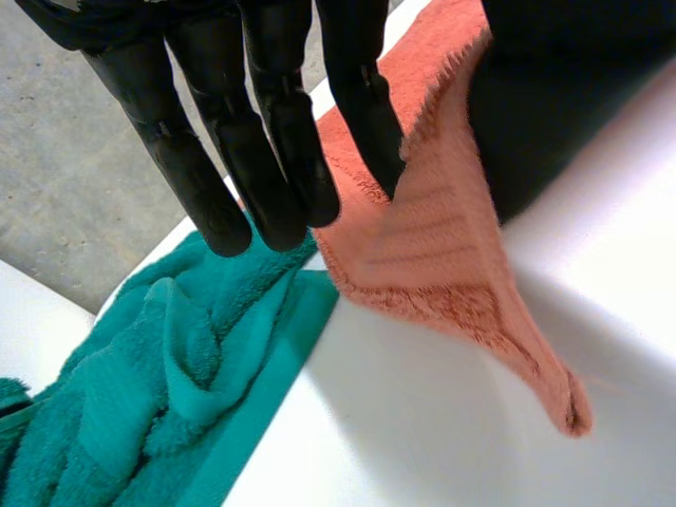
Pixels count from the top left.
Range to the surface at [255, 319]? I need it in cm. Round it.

The depth is 22 cm.

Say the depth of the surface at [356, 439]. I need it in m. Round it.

0.15 m or so.

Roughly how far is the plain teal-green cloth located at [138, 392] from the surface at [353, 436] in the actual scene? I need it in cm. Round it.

Around 12 cm.

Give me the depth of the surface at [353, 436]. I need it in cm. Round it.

Depth: 15 cm.

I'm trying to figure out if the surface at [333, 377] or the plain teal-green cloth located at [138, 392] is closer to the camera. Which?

The nearer one is the surface at [333, 377].

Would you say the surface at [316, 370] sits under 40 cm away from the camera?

yep

